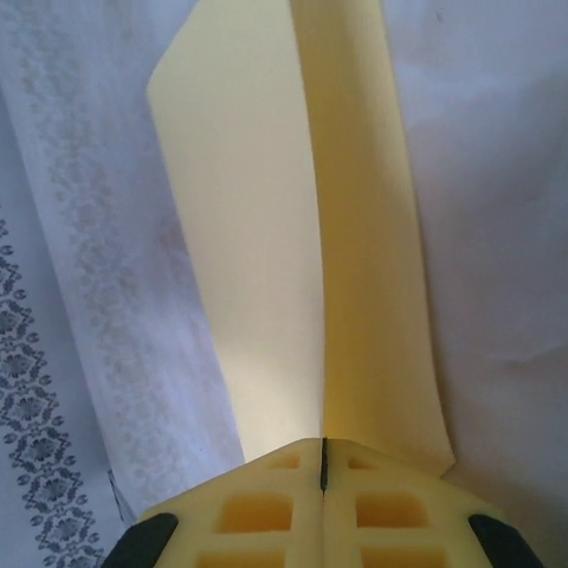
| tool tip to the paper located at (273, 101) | 2.9 in |
